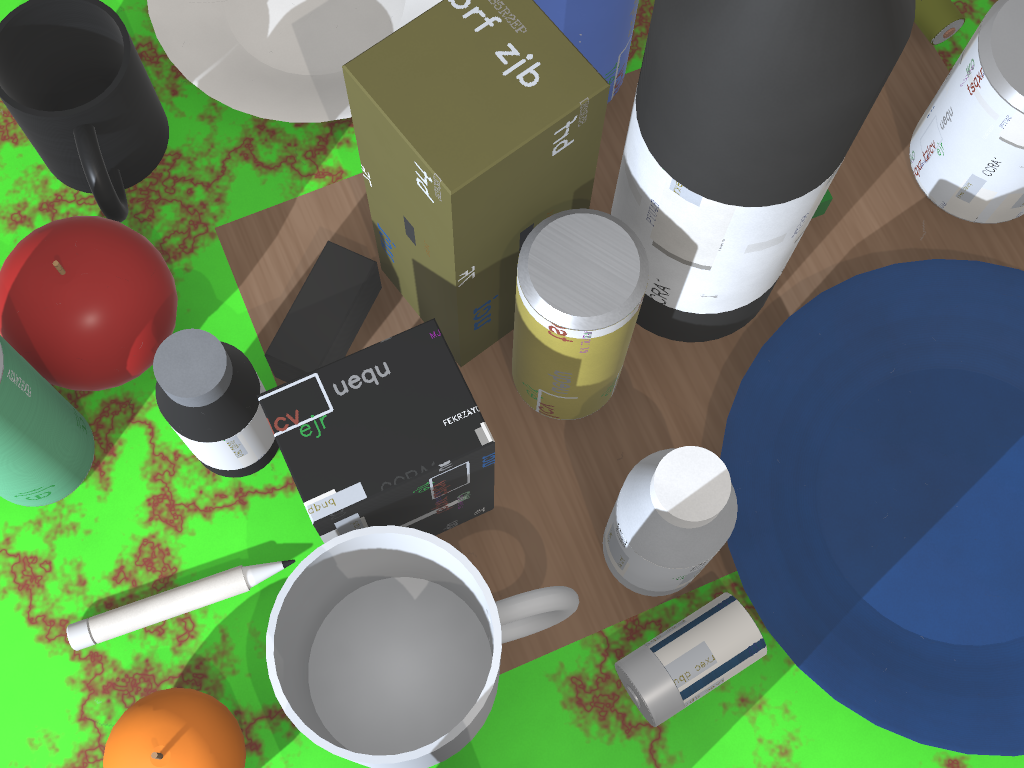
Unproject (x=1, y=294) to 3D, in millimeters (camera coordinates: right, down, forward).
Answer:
(-230, -40, 591)

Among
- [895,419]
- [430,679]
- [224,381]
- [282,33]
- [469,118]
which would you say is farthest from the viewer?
[282,33]

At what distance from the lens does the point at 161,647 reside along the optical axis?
60.7 centimetres

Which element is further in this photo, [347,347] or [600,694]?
[347,347]

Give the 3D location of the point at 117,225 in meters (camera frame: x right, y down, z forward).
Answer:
(-0.183, -0.073, 0.609)

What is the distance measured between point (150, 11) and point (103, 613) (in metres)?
0.312

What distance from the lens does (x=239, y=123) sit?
0.692 metres

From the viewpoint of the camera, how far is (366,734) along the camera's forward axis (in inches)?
23.34

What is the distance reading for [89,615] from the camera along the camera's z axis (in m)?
0.611

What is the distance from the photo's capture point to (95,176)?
609 mm

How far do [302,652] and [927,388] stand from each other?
327 mm

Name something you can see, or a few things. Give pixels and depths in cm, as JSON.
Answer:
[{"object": "box", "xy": [386, 438], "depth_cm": 51.5}, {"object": "bottle", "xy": [669, 520], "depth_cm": 51.3}]

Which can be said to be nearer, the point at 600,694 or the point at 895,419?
the point at 600,694

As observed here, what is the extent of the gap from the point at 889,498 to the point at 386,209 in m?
0.276

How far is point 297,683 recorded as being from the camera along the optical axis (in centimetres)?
55.8

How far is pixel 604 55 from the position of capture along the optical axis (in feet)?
2.098

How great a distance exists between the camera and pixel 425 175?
48.1 cm

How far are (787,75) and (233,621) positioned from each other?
13.98 inches
